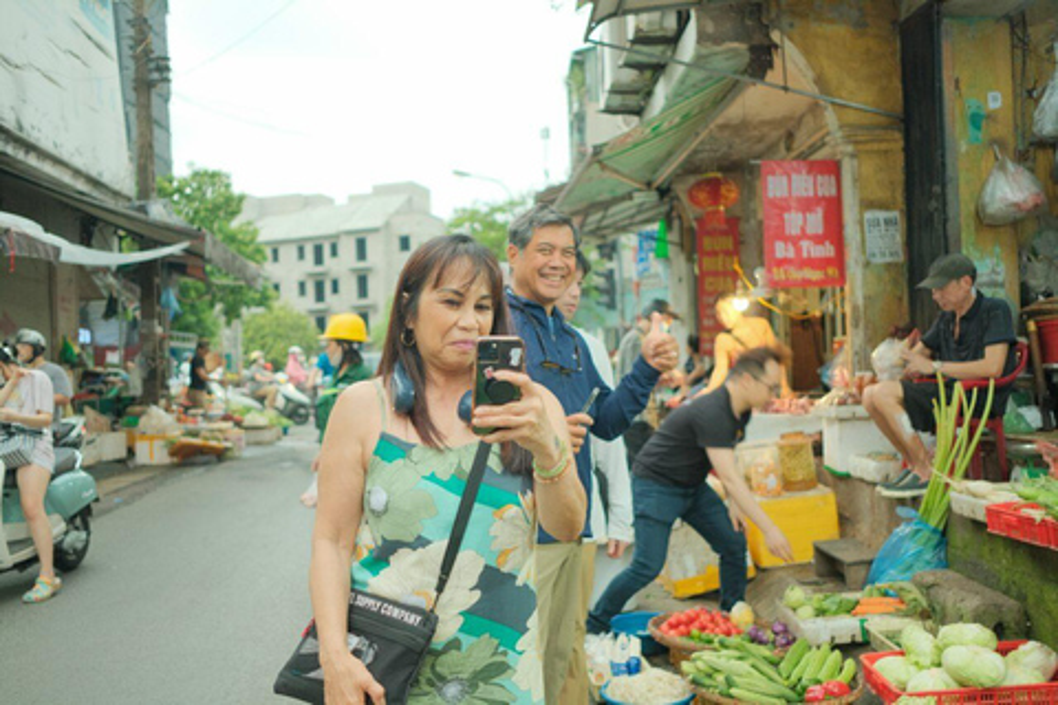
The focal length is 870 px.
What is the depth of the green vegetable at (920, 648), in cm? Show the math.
Edge pixels: (919, 623), (919, 666)
True size: about 18.7 cm
Size in the image = 666 - 623 = 43 px
Depth = focal length * true size / size in the image = 870 * 18.7 / 43 = 378.3 cm
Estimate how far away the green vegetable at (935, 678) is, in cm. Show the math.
Edge pixels: (906, 689), (958, 685)
True size: about 20.3 cm
Size in the image = sqrt((958 - 906)^2 + (689 - 685)^2) = 52 px
Depth = focal length * true size / size in the image = 870 * 20.3 / 52 = 339.6 cm
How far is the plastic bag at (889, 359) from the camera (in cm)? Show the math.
Edge pixels: (887, 337), (887, 380)
True size: about 33.4 cm
Size in the image = 380 - 337 = 43 px
Depth = focal length * true size / size in the image = 870 * 33.4 / 43 = 675.8 cm
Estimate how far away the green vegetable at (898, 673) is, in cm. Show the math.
Edge pixels: (875, 662), (906, 689)
True size: about 17.3 cm
Size in the image = sqrt((906 - 875)^2 + (689 - 662)^2) = 41 px
Depth = focal length * true size / size in the image = 870 * 17.3 / 41 = 367.1 cm
